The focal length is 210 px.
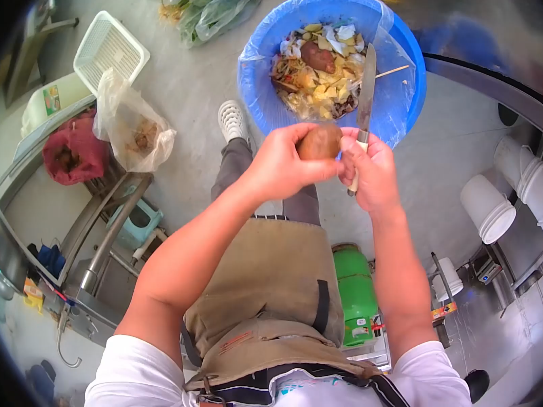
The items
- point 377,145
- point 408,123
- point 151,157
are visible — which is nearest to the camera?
point 377,145

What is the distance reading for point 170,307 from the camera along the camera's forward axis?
0.225 meters

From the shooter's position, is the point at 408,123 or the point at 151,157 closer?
the point at 408,123

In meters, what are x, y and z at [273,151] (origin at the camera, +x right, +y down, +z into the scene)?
(0.002, -0.061, 0.241)

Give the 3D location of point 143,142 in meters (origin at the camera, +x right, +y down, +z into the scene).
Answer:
(-0.628, -0.286, 0.848)

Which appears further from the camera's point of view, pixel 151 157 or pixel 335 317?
pixel 151 157

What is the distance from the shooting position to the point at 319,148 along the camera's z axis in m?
0.243

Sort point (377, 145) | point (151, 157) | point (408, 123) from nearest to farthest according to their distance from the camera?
1. point (377, 145)
2. point (408, 123)
3. point (151, 157)

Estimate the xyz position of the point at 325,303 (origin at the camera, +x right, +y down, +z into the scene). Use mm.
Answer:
(116, 220, 411)

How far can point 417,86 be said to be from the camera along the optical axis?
33.2 cm

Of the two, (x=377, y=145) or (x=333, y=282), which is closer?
(x=377, y=145)

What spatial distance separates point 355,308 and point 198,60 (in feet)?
4.905

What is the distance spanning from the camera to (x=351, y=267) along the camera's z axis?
113.7 centimetres

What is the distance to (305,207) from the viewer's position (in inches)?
23.21

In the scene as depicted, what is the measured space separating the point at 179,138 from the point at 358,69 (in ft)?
2.572

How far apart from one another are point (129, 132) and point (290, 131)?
33.55 inches

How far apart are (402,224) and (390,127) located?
12.43 inches

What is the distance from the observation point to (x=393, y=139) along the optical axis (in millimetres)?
426

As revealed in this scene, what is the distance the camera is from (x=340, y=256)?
1.232m

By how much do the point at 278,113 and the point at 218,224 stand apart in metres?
0.374

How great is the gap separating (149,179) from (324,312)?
1007mm

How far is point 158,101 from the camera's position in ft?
2.420

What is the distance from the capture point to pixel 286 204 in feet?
2.084
